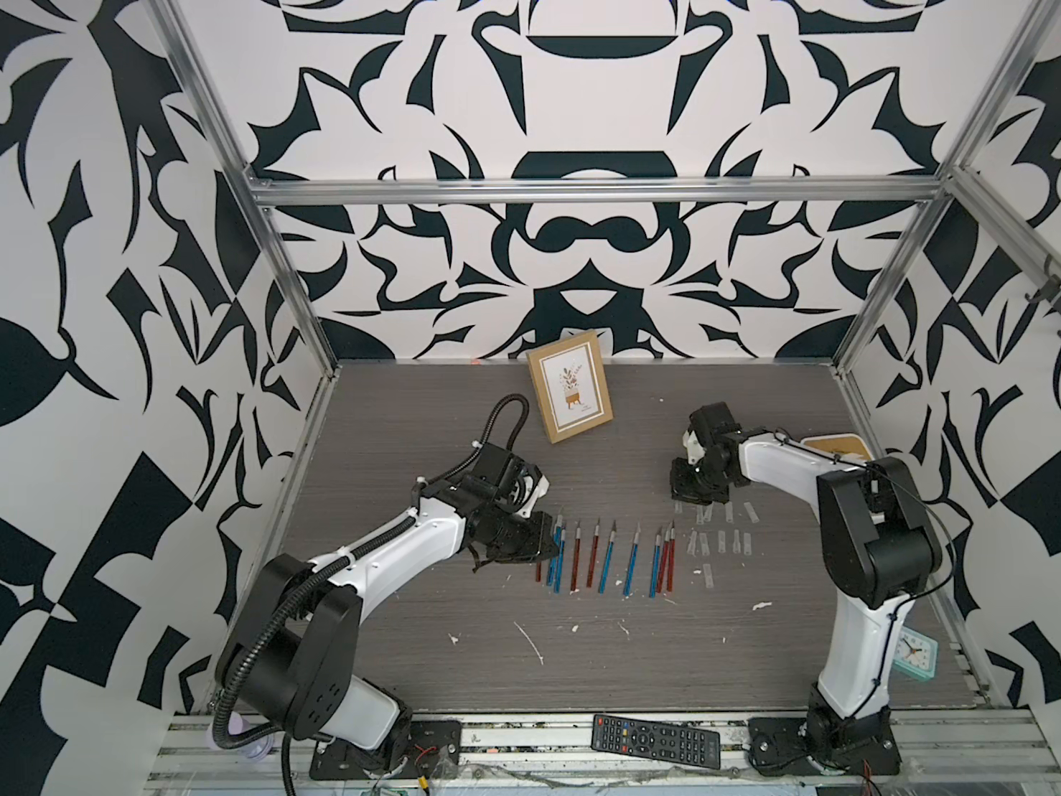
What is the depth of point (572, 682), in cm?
82.1
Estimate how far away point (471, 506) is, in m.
0.633
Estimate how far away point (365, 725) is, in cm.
60.0
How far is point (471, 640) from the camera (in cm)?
85.5
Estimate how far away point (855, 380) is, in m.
1.266
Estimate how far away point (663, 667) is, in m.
0.833
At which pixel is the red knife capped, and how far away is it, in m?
(590, 572), 0.919 m
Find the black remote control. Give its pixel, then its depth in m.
(617, 733), 0.761 m
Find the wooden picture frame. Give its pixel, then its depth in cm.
(568, 379), 106.2 cm
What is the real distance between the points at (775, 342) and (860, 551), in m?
0.801
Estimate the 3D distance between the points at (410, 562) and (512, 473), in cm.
21.6
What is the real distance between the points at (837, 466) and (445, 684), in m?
0.630
